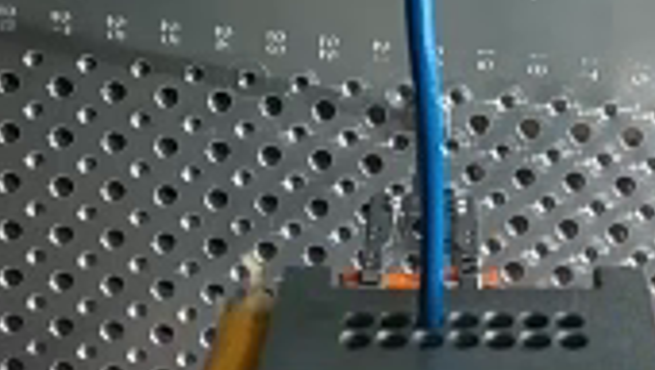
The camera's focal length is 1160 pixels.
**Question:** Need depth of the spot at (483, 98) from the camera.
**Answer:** Estimated at 44.1 cm.

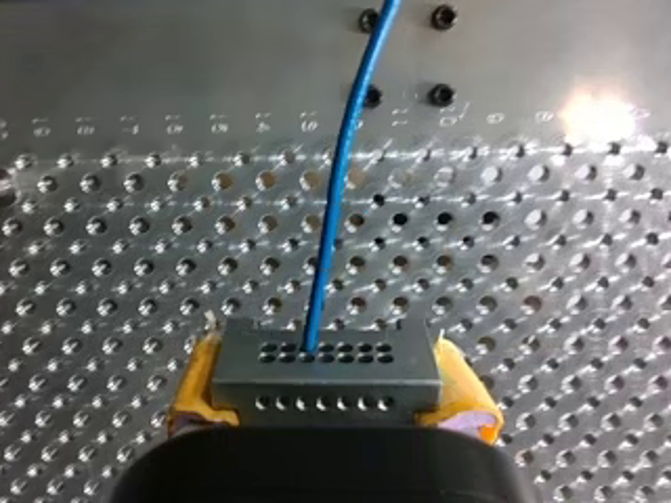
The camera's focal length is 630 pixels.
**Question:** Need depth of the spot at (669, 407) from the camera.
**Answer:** Estimated at 30.6 cm.

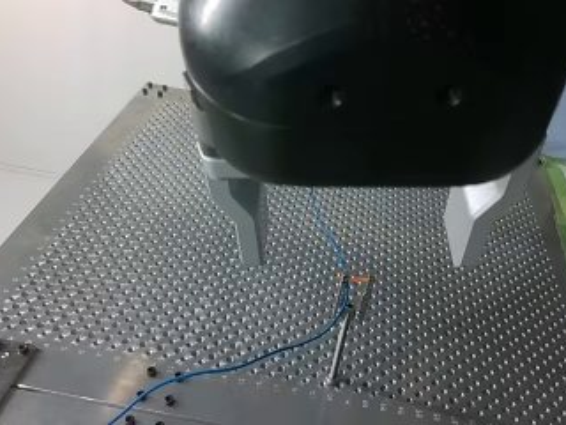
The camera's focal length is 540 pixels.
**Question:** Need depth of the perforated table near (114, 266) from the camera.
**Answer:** Estimated at 72.0 cm.

